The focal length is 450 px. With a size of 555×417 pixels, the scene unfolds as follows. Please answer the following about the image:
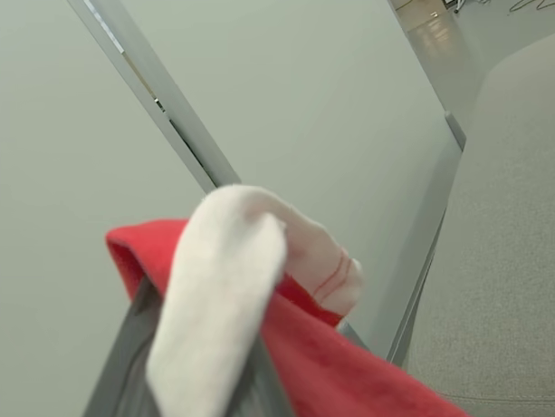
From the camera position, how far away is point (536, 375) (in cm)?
49.5

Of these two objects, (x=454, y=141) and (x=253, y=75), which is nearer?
(x=253, y=75)

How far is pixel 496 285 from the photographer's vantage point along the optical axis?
0.604 metres

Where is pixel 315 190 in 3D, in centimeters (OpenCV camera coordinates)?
(7.4, -3.6, 92.9)

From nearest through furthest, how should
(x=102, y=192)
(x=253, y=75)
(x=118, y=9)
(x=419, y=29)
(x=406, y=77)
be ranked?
(x=102, y=192) < (x=118, y=9) < (x=253, y=75) < (x=406, y=77) < (x=419, y=29)

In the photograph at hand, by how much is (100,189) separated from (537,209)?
1.935 ft

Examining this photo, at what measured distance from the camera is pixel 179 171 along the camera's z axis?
0.686 m

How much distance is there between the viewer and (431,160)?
4.543 feet

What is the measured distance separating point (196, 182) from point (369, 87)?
656mm

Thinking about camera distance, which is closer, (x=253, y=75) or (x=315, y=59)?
(x=253, y=75)

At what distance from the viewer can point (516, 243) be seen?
0.644 m

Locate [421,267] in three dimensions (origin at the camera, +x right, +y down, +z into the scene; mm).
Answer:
(351, 149, 1196)

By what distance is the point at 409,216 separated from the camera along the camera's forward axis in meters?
1.212

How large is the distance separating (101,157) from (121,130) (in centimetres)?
5.6

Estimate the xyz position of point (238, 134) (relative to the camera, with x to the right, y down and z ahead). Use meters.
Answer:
(-0.069, -0.132, 0.794)

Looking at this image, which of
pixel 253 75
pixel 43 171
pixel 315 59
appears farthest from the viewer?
pixel 315 59

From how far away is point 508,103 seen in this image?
1026 millimetres

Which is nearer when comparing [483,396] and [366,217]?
[483,396]

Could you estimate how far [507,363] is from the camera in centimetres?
51.9

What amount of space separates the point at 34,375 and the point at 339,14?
1070mm

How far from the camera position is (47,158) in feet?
1.674

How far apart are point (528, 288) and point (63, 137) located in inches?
23.25

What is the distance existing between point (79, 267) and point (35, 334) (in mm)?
98
